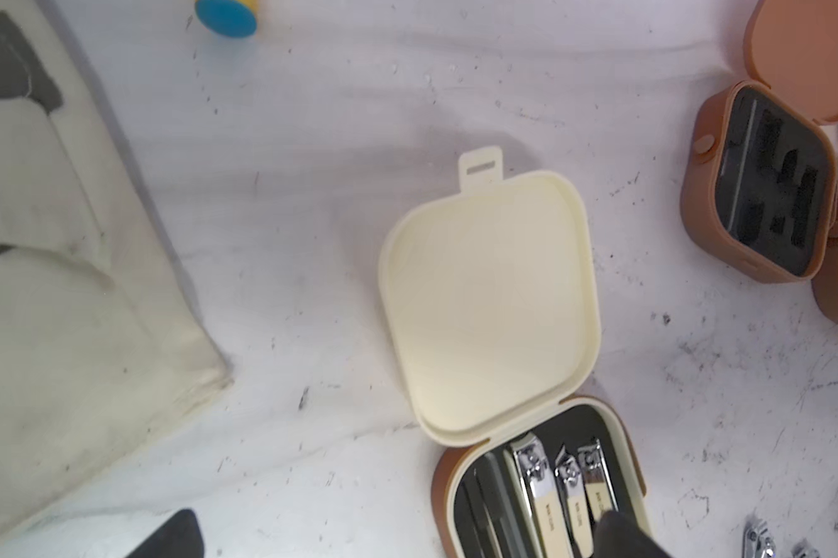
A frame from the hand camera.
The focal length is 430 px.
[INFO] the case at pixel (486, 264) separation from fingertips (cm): 13
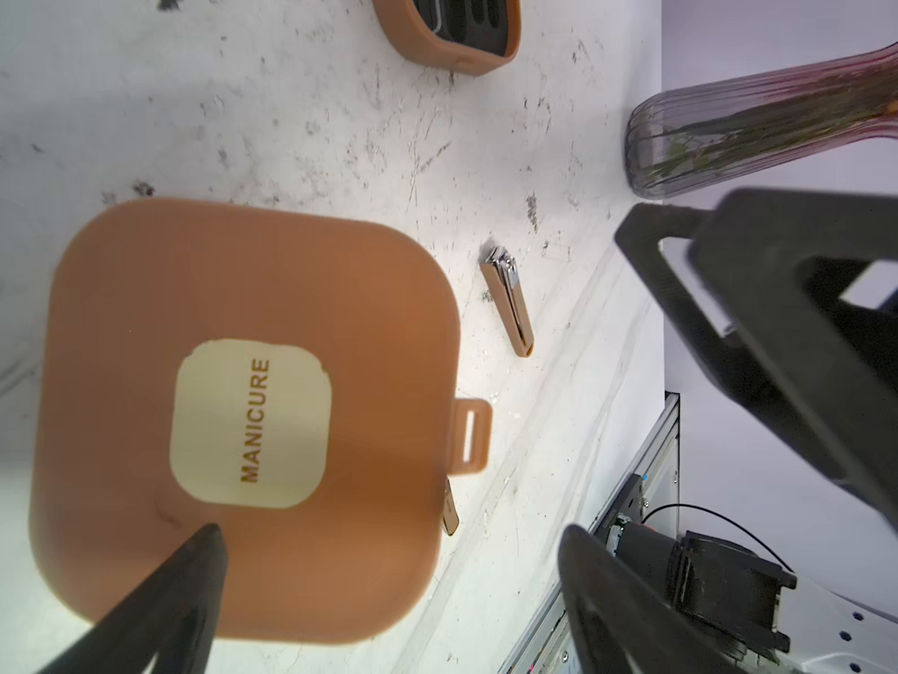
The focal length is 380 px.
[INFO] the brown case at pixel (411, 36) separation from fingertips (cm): 21
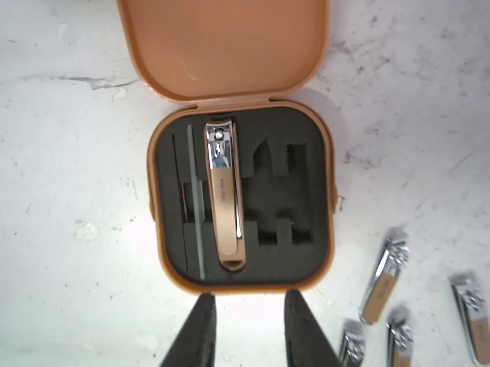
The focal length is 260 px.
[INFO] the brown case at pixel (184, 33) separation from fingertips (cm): 13
